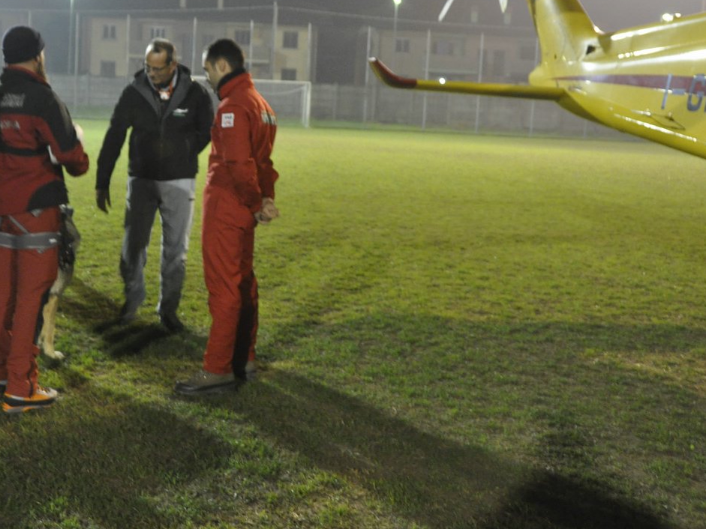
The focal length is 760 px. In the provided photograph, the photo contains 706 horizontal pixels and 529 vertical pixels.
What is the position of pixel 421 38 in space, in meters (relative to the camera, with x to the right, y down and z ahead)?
(4.81, -16.15, 54.06)

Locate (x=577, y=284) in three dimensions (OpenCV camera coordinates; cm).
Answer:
(230, 19, 823)

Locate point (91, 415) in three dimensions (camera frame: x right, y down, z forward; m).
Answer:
(-1.44, 0.83, 4.07)

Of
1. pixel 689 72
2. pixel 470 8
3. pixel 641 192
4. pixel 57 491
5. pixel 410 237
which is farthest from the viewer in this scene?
pixel 470 8

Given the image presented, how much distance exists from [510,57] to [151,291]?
179ft

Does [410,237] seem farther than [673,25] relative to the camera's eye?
Yes

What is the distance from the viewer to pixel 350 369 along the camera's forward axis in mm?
5185

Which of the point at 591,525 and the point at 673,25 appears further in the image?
the point at 673,25

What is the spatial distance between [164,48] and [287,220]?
5.56 metres

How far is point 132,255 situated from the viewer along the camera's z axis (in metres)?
5.63

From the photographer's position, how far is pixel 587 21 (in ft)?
31.1

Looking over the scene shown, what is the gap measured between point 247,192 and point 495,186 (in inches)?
494

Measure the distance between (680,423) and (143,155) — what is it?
3937 mm

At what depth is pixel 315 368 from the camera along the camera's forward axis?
5.15m

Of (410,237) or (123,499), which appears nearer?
(123,499)

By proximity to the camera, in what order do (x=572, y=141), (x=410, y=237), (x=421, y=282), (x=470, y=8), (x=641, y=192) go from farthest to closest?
1. (x=470, y=8)
2. (x=572, y=141)
3. (x=641, y=192)
4. (x=410, y=237)
5. (x=421, y=282)

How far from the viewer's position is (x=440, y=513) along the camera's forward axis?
3.41 meters

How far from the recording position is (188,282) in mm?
7191

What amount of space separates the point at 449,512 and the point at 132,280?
322 cm

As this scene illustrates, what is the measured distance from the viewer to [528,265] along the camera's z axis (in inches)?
355

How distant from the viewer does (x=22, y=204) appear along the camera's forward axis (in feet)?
12.9

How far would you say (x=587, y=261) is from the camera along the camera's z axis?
943 cm

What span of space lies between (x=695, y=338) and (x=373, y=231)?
4820mm
